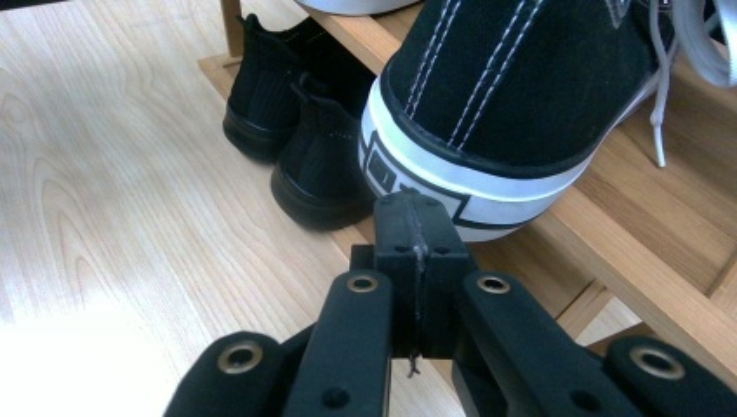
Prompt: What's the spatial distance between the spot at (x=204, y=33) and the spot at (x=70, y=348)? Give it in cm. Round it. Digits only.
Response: 39

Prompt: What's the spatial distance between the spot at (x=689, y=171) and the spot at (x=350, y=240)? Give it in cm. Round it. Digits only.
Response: 23

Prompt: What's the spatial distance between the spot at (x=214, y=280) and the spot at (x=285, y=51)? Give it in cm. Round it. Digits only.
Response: 19

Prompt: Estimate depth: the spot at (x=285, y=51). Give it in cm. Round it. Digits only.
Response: 29

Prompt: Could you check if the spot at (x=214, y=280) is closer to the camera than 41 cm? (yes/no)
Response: yes

